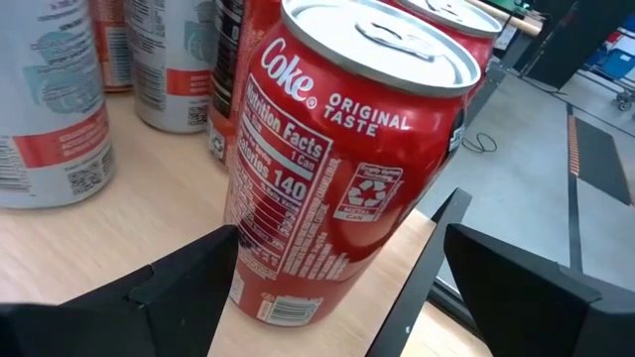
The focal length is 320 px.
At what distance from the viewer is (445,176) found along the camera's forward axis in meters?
2.031

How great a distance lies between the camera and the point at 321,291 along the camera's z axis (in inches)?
4.66

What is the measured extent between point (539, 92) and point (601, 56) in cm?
119.6

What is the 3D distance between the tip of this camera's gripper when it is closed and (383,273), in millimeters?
83

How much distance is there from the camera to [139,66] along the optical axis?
0.177 metres

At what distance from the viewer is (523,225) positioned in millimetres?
1902

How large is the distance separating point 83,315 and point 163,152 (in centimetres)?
16.7

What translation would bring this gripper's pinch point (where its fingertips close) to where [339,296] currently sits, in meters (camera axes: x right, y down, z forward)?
(0.000, 0.028, 0.021)

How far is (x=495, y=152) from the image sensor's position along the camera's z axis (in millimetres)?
2427

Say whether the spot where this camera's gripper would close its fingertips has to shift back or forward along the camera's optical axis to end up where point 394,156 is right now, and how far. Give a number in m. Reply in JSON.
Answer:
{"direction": "back", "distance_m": 0.033}

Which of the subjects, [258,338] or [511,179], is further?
[511,179]

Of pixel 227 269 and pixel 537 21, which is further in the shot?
pixel 537 21

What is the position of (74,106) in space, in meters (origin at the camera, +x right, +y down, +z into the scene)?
(-0.095, -0.029, 0.126)

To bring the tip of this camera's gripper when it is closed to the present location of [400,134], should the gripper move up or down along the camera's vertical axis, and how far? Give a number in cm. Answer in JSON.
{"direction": "up", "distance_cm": 2.9}

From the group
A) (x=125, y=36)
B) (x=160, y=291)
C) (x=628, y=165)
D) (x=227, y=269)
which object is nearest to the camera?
(x=160, y=291)

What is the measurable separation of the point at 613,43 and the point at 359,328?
5534 millimetres

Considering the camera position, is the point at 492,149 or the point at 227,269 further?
the point at 492,149

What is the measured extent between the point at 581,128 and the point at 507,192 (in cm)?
202.1

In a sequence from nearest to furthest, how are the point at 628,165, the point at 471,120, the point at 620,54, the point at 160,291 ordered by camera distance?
the point at 160,291 → the point at 471,120 → the point at 628,165 → the point at 620,54

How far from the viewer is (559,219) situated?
2.054 meters

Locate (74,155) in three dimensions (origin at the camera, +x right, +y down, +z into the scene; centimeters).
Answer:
(-10.4, -1.1, 13.8)

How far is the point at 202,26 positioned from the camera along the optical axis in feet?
0.537

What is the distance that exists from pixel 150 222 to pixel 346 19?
13.4 centimetres

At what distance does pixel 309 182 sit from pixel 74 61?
0.104 m

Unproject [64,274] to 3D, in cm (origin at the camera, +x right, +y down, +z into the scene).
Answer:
(-10.5, 4.0, 13.4)

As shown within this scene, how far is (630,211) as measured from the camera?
93.50 inches

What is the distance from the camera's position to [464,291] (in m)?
0.095
